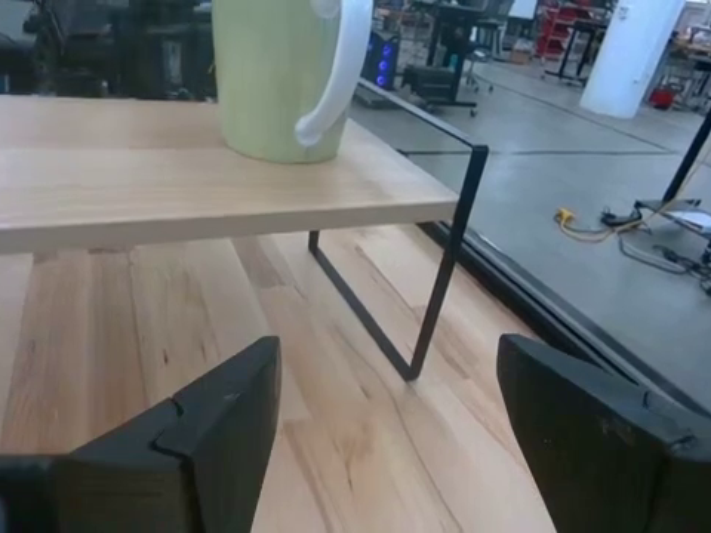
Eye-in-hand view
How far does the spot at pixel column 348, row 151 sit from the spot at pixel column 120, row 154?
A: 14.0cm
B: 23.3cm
A
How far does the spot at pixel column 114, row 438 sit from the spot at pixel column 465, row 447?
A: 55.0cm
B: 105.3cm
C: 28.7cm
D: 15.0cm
C
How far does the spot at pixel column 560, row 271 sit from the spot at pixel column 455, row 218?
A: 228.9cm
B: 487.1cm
A
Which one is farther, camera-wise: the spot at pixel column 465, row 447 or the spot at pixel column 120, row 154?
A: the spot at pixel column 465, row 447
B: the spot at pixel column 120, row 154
A
